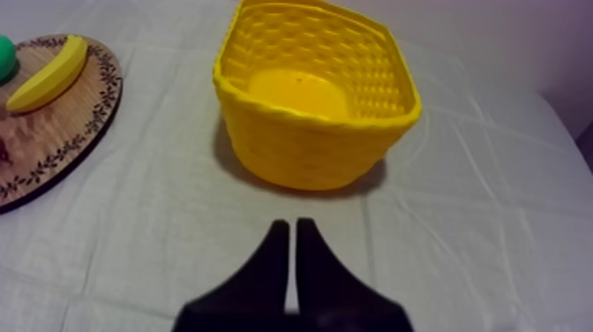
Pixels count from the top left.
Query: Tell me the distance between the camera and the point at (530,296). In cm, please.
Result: Somewhere near 30.9 centimetres.
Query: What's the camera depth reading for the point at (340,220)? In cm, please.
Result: Approximately 32.0 centimetres.
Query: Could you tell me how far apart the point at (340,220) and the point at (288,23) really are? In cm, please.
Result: 24.5 centimetres
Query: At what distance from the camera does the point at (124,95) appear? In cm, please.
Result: The point at (124,95) sits about 35.4 centimetres away.
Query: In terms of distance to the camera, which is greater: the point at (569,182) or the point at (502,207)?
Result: The point at (569,182) is further away.
